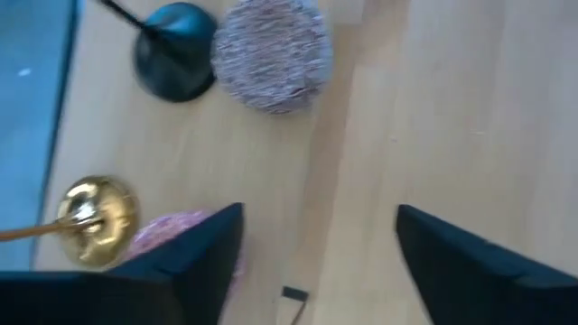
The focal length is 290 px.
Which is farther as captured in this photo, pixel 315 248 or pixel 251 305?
pixel 315 248

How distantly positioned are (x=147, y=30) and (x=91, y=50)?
0.285 ft

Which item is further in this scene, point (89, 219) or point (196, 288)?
point (89, 219)

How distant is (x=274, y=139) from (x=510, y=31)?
0.281m

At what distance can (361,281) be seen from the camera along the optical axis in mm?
312

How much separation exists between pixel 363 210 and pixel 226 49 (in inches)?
8.88

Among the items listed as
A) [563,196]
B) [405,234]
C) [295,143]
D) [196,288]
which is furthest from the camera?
[563,196]

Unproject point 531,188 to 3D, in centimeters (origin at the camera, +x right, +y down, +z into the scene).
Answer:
(23.2, 2.2, 28.0)

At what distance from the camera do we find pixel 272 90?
0.149 metres

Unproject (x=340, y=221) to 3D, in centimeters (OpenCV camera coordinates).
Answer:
(5.3, 6.2, 32.1)

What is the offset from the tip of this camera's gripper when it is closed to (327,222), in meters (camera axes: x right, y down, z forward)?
(0.029, 0.044, 0.214)

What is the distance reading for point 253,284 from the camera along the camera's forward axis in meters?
0.184

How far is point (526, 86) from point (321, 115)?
20.6cm

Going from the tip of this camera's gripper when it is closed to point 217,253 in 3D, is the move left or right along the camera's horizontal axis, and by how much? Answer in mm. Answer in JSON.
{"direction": "left", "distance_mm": 30}

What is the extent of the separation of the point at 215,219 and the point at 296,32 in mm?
105

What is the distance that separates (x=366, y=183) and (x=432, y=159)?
0.235 ft

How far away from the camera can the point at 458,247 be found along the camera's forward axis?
0.071 metres

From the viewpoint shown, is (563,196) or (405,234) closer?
(405,234)

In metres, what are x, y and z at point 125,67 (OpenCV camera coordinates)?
(-0.124, -0.073, 0.216)

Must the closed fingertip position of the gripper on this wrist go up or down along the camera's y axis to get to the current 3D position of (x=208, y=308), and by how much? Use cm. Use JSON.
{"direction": "down", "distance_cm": 1.8}

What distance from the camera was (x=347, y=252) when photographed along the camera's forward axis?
0.317 meters

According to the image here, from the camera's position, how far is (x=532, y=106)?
0.283 metres

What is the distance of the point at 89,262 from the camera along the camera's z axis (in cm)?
20.6

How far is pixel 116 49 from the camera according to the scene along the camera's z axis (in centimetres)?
21.9

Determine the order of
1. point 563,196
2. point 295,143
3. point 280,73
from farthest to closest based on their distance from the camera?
1. point 563,196
2. point 295,143
3. point 280,73

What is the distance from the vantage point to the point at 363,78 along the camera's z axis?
0.323 m

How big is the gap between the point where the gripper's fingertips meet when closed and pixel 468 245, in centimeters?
5.1
